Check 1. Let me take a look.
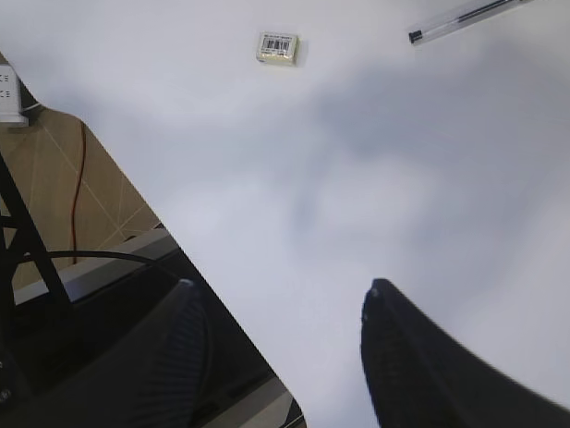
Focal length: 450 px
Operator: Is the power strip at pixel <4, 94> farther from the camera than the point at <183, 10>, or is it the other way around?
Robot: The power strip at pixel <4, 94>, by depth.
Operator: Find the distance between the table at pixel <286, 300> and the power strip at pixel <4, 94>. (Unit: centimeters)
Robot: Approximately 141.6cm.
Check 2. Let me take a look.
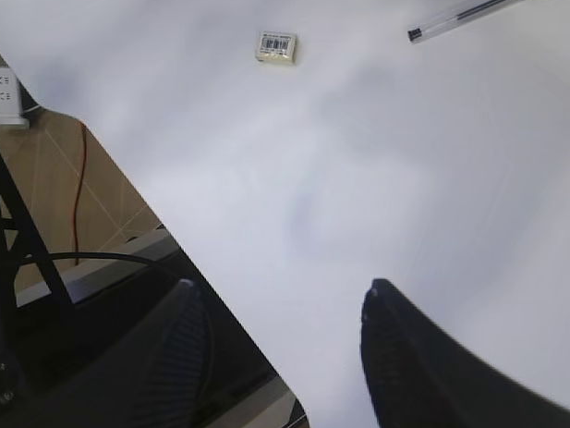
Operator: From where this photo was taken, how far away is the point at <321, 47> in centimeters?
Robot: It's 37.5cm away.
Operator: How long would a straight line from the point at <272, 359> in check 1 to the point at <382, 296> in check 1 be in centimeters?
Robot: 28.7cm
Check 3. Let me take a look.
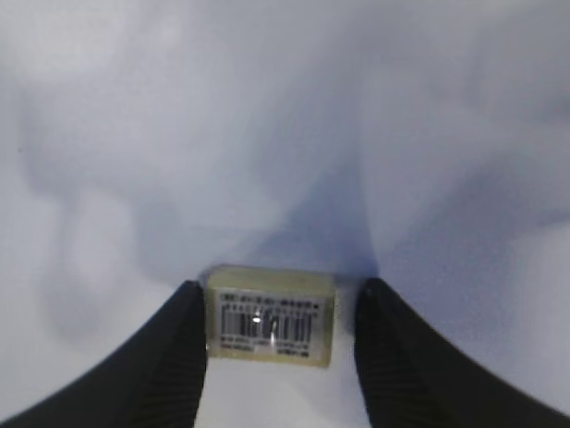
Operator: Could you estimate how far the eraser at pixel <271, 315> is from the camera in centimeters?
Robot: That's 11.2cm.
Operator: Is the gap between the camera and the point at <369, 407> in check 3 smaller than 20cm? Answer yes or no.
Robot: Yes.
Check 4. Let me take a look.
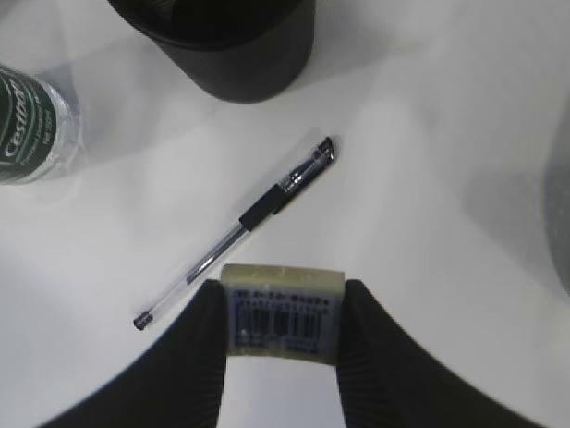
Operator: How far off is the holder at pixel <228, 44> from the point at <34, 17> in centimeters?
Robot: About 17.5cm apart.
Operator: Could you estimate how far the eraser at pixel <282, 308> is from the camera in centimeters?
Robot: Maybe 11.2cm.
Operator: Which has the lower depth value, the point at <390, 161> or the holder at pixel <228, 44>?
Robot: I'd say the holder at pixel <228, 44>.
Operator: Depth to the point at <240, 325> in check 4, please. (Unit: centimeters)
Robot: Roughly 11.3cm from the viewpoint.
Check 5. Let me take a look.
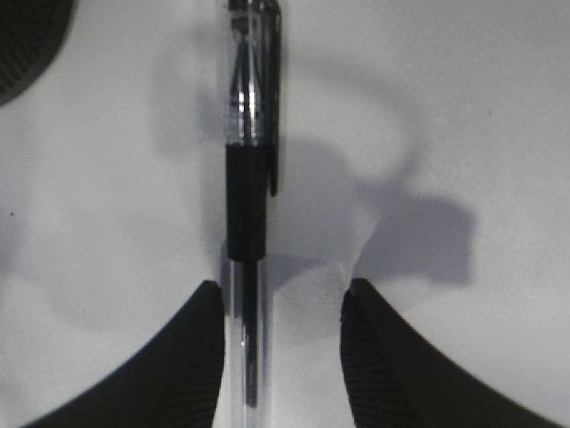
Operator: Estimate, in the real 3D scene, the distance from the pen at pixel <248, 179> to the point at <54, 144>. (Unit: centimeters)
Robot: roughly 5.4cm
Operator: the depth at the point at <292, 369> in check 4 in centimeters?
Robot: The depth is 26.3cm.
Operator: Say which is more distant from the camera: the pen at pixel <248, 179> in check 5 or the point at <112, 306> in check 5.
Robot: Probably the point at <112, 306> in check 5.
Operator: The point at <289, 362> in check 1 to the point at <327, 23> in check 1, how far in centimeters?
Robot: About 28.0cm, straight-line.
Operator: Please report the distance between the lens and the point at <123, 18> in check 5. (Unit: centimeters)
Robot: Looks like 11.0cm.
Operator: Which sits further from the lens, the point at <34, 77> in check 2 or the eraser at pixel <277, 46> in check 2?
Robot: The point at <34, 77> in check 2.
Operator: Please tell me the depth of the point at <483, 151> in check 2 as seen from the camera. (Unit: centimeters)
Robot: That's 34.0cm.
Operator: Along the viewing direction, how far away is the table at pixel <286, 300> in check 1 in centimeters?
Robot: Somewhere near 37.1cm.
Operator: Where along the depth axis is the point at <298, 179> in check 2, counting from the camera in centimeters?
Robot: That's 37.4cm.
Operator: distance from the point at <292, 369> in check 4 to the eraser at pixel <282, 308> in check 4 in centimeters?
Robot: About 16.5cm.
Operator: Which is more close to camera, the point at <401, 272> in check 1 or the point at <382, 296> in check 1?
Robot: the point at <382, 296> in check 1
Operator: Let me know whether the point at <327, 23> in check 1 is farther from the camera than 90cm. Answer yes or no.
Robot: No.
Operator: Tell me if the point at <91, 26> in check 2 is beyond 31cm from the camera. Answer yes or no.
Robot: Yes.
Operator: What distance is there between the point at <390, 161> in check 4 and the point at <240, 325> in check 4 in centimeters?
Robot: Estimated: 16.8cm.
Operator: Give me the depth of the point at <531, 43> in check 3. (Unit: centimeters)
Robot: Estimated at 9.8cm.
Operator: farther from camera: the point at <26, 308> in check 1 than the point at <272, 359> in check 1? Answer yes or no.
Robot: Yes.
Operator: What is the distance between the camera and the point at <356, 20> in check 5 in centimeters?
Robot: Looks like 10.6cm.
